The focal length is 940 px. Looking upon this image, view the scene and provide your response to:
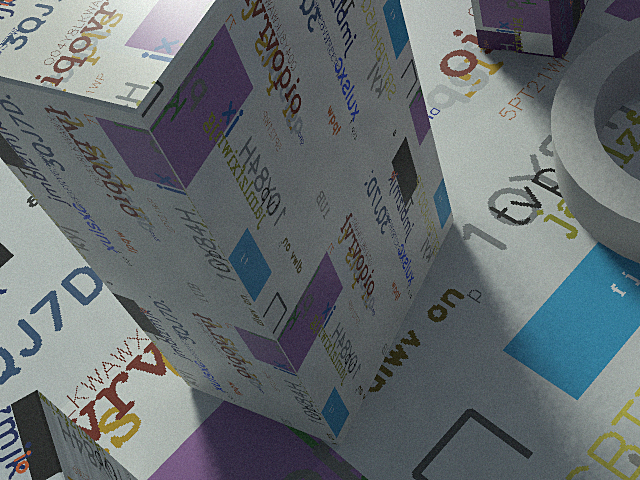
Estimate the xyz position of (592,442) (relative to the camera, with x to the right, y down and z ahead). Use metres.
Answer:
(0.085, 0.063, 0.293)

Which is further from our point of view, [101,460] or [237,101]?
[101,460]

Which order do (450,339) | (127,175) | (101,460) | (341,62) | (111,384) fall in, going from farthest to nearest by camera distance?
(111,384), (450,339), (101,460), (341,62), (127,175)

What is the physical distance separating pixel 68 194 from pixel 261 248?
0.05 metres

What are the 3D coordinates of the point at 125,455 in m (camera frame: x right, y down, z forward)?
(-0.069, 0.076, 0.334)

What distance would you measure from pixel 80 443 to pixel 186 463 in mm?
58

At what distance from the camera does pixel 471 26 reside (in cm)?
41.2

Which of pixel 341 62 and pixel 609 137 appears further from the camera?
pixel 609 137

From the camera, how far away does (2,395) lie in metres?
0.36

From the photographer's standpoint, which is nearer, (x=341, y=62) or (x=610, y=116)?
(x=341, y=62)

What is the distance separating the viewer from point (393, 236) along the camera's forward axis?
12.13 inches

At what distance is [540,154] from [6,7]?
0.22 metres

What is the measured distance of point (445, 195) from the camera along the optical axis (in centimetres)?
34.0

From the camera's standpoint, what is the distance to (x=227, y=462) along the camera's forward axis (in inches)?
12.67

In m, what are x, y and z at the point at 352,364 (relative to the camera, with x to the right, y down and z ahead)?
(0.011, 0.040, 0.305)

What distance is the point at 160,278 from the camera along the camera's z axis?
0.26 meters

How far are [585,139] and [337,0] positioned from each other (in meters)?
0.13

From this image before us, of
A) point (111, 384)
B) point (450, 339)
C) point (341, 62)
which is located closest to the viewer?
point (341, 62)

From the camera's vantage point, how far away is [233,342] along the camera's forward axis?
275 mm

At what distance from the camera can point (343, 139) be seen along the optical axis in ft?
0.85

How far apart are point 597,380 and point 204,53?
7.01 inches

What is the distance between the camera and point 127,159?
0.20 m

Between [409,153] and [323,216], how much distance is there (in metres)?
0.05
